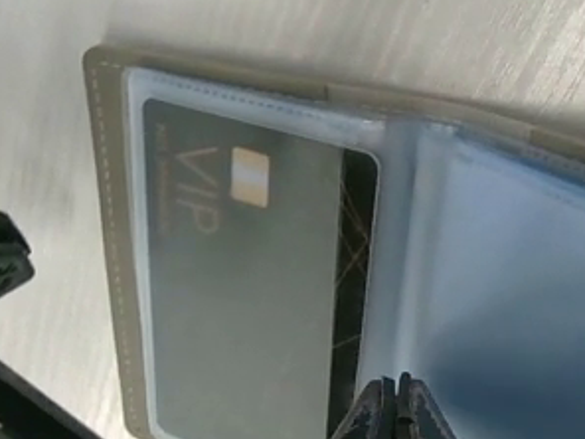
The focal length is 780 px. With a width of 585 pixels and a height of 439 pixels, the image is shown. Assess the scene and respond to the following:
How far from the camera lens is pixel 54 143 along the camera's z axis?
7.79 inches

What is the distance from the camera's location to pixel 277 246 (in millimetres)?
156

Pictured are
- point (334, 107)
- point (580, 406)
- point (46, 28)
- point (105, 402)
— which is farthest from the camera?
point (105, 402)

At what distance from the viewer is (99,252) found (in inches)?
7.95

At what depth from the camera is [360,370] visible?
0.154 metres

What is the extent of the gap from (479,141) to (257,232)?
4.9 centimetres

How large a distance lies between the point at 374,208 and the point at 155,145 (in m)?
0.052

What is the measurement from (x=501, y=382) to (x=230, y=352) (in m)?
0.065

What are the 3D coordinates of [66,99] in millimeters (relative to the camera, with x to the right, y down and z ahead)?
(-51, -27, 192)

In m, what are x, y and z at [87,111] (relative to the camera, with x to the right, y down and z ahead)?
(-0.045, -0.024, 0.187)

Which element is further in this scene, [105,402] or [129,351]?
[105,402]

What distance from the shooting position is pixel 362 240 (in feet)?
0.472

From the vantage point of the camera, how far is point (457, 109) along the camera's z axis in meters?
0.140

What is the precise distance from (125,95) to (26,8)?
3.5 centimetres

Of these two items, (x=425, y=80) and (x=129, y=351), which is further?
(x=129, y=351)

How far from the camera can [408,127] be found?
0.451 ft

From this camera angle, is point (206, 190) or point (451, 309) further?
point (206, 190)

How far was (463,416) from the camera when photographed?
139mm

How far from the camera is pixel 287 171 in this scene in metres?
0.150

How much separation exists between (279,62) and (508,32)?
47 mm

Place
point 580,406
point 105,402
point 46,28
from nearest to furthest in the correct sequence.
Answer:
1. point 580,406
2. point 46,28
3. point 105,402

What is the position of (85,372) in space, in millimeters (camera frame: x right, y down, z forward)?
(-56, 42, 220)

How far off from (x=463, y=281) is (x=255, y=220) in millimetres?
45
